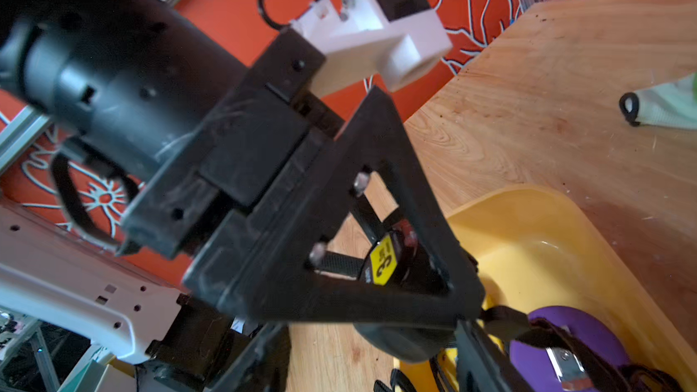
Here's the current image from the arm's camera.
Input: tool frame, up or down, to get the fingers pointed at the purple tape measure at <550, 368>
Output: Down
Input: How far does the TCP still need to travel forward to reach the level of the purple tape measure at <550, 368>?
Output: Approx. 5.1 cm
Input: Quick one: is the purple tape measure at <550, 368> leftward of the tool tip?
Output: No
